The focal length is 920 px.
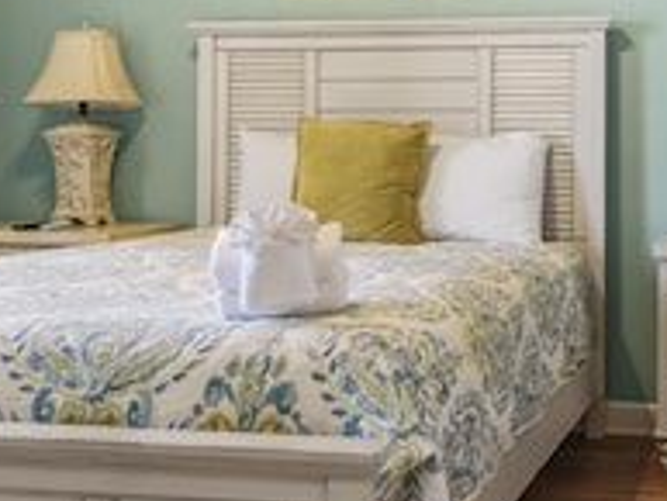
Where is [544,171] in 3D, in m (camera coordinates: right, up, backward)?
(0.73, 0.27, -3.11)

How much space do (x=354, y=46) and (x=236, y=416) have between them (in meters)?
2.08

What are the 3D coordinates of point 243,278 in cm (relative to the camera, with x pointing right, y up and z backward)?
(-14, -4, -181)

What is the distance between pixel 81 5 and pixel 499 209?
200 cm

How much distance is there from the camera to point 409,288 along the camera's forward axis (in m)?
2.14

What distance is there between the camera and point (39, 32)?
4.12m

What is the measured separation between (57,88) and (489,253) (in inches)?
73.1

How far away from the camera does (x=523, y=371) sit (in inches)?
91.7

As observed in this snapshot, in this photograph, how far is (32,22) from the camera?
4125mm

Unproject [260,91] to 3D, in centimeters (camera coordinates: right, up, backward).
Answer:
(-24, 61, -364)

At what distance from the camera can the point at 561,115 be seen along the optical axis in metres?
3.13

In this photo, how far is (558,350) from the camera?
106 inches

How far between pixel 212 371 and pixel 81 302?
50 centimetres

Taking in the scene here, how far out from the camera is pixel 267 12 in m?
3.69

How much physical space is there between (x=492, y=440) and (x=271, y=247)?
66 centimetres

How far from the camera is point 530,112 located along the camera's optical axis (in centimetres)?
317

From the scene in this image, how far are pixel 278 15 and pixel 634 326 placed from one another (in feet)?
5.92

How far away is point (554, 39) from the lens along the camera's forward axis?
10.2 feet
